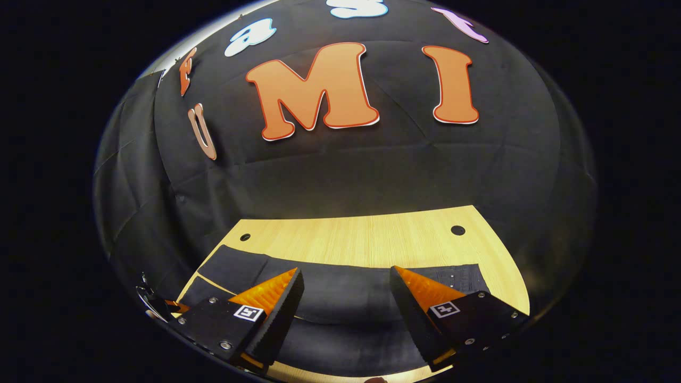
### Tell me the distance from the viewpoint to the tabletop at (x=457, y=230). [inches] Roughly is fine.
20 in

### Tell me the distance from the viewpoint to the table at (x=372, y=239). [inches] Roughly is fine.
22 in

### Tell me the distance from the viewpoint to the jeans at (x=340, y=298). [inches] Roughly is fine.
14 in

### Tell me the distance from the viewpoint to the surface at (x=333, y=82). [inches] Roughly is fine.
14 in

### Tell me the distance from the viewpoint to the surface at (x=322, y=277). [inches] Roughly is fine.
17 in

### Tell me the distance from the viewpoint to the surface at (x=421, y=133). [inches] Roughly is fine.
16 in

